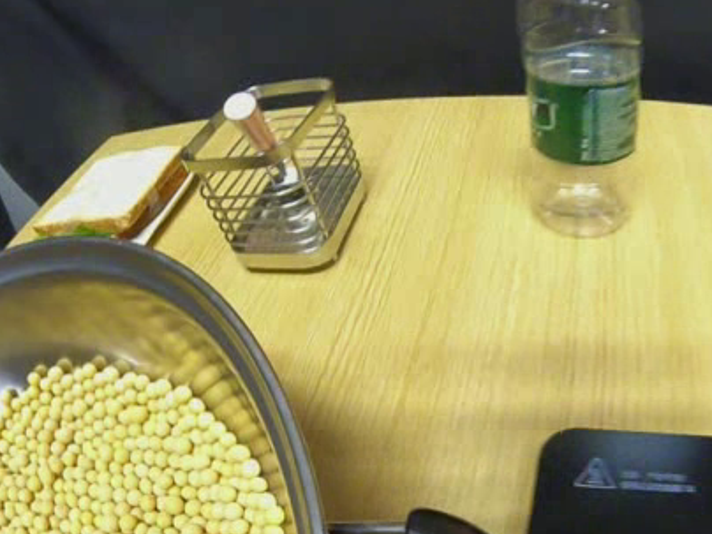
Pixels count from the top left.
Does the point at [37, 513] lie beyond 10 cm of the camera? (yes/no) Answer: Yes
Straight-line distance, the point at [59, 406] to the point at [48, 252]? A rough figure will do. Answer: 8 cm
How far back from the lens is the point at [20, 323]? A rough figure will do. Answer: 21 cm
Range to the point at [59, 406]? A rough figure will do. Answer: 21 cm
